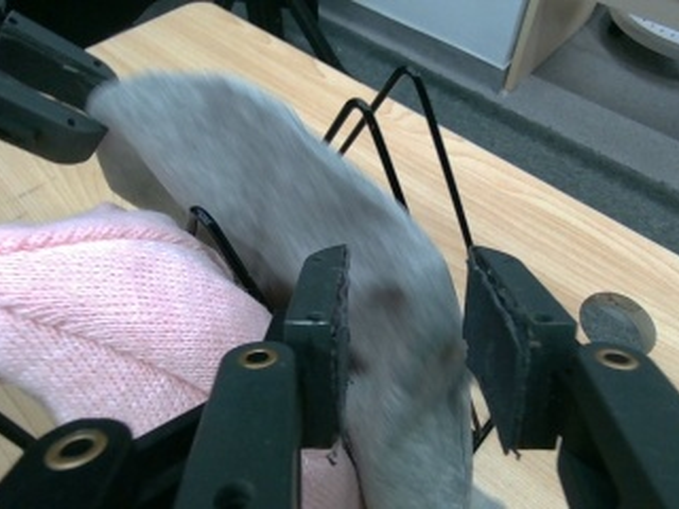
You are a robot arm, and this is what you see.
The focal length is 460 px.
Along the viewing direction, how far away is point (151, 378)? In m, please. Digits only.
0.101
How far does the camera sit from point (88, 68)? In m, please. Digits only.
0.180
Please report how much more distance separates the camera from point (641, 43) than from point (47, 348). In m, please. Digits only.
1.409
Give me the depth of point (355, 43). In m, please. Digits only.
1.588
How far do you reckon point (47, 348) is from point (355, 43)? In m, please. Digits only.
1.673
